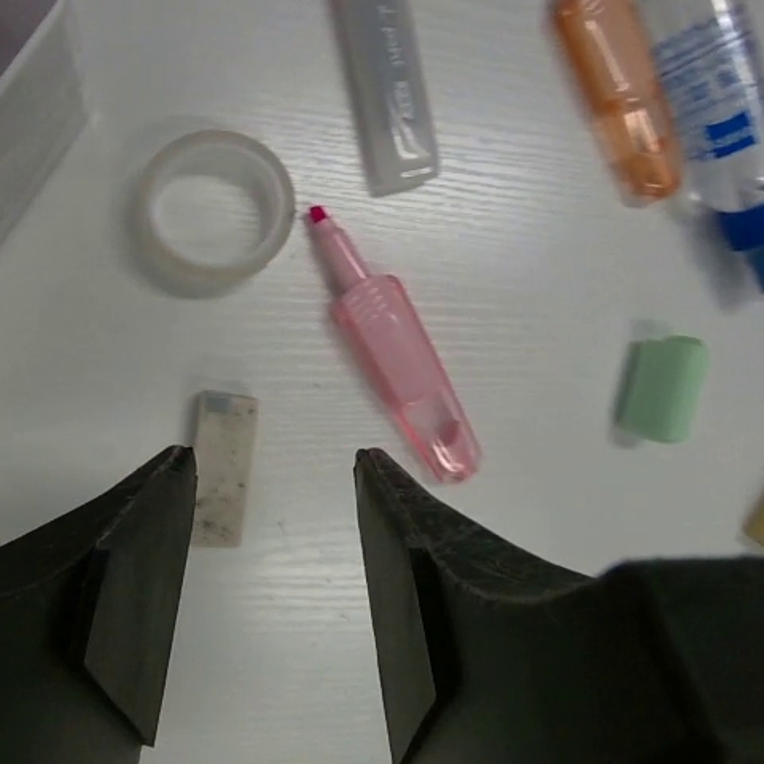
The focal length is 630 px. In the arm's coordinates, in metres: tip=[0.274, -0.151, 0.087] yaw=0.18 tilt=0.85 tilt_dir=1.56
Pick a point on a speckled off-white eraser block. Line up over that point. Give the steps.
Speckled off-white eraser block: at (226, 417)
Spot straight below the gripper: (237, 424)
Offset right in the picture ≈ -0.004 m
Offset up in the picture ≈ 0.003 m
Picture right, in the arm's axes = (cos(yaw), sin(yaw)) = (cos(0.18), sin(0.18)) = (0.984, 0.179)
Picture up, in the arm's axes = (-sin(yaw), cos(yaw)) = (-0.179, 0.984)
Move = offset right × picture right + offset up × picture up = -0.004 × (0.984, 0.179) + 0.003 × (-0.179, 0.984) = (-0.004, 0.002) m
Target = tip + move = (0.274, -0.151) + (-0.004, 0.002) = (0.270, -0.149) m
Length of the move = √((-0.004)² + 0.002²) = 0.004 m
Lined up already (within 0.02 m)? 0.004 < 0.02, so yes
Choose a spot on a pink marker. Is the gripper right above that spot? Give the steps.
Pink marker: at (373, 309)
Spot straight below the gripper: (237, 424)
Offset right in the picture ≈ 0.047 m
Offset up in the picture ≈ 0.040 m
Picture right, in the arm's axes = (cos(yaw), sin(yaw)) = (cos(0.18), sin(0.18)) = (0.984, 0.179)
Picture up, in the arm's axes = (-sin(yaw), cos(yaw)) = (-0.179, 0.984)
Move = offset right × picture right + offset up × picture up = 0.047 × (0.984, 0.179) + 0.040 × (-0.179, 0.984) = (0.039, 0.048) m
Target = tip + move = (0.274, -0.151) + (0.039, 0.048) = (0.313, -0.103) m
Length of the move = √(0.039² + 0.048²) = 0.062 m
Lined up (within 0.02 m)? 0.062 ≥ 0.02, so no
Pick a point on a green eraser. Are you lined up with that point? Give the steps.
Green eraser: at (669, 366)
Spot straight below the gripper: (237, 424)
Offset right in the picture ≈ 0.169 m
Offset up in the picture ≈ 0.019 m
Picture right, in the arm's axes = (cos(yaw), sin(yaw)) = (cos(0.18), sin(0.18)) = (0.984, 0.179)
Picture up, in the arm's axes = (-sin(yaw), cos(yaw)) = (-0.179, 0.984)
Move = offset right × picture right + offset up × picture up = 0.169 × (0.984, 0.179) + 0.019 × (-0.179, 0.984) = (0.163, 0.049) m
Target = tip + move = (0.274, -0.151) + (0.163, 0.049) = (0.437, -0.102) m
Length of the move = √(0.163² + 0.049²) = 0.170 m
Lined up (within 0.02 m)? 0.170 ≥ 0.02, so no
